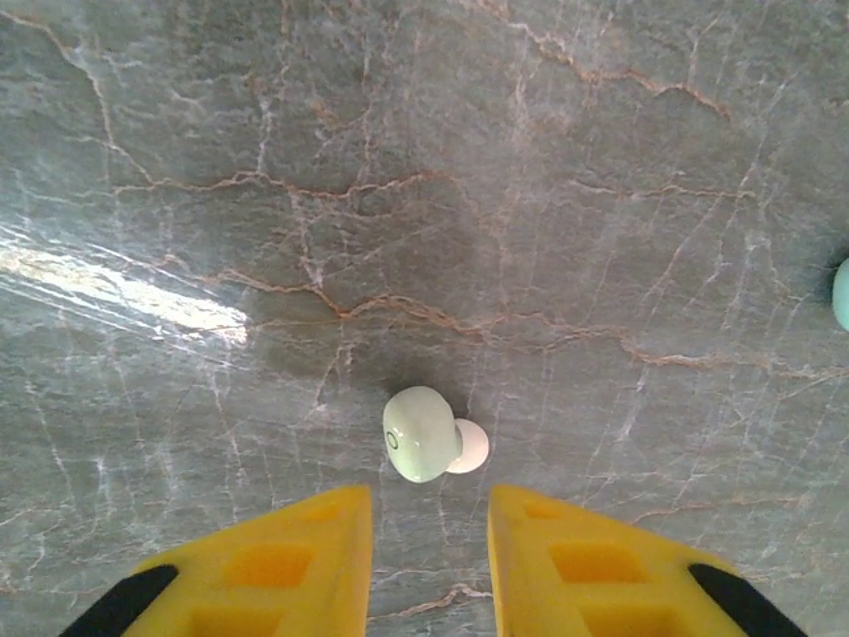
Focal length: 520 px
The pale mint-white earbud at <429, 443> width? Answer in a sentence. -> I'd put it at 2.0 cm.
